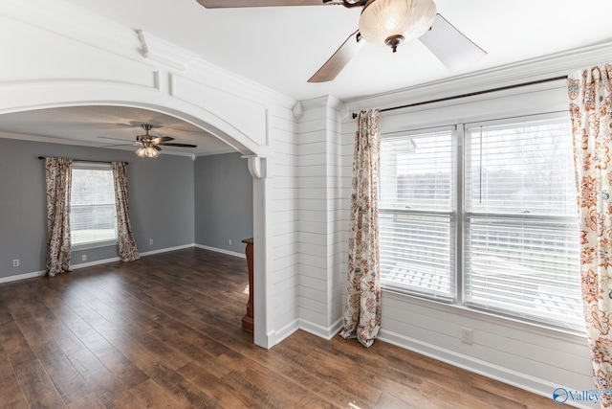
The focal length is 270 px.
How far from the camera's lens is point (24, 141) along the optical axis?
490 centimetres

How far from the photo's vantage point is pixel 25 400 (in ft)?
6.77

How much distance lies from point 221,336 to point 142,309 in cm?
143

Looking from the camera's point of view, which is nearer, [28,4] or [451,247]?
[28,4]

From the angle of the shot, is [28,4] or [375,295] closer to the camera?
[28,4]

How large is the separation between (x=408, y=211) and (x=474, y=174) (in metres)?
0.65

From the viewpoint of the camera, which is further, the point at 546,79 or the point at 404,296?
the point at 404,296

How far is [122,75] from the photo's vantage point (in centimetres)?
166

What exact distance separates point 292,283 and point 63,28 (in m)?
2.68

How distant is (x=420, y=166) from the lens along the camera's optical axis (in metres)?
2.67

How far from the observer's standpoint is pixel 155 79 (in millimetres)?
1820

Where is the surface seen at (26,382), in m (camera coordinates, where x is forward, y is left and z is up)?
(2.25, 2.30, -1.46)

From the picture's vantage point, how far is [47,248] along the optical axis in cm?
516

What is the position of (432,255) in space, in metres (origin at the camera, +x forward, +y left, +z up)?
(2.64, -1.22, -0.49)

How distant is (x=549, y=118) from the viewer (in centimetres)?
210

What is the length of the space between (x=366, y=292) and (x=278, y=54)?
2.31 metres

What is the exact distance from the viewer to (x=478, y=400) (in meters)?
2.06

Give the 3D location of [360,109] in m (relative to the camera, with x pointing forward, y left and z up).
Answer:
(2.94, -0.58, 1.02)

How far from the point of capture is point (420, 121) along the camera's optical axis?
2611mm

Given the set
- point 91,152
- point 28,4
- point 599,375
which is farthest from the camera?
point 91,152

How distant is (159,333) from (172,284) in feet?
5.56

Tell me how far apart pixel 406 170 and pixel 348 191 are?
2.13 feet

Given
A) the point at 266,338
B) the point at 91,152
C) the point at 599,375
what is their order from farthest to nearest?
1. the point at 91,152
2. the point at 266,338
3. the point at 599,375
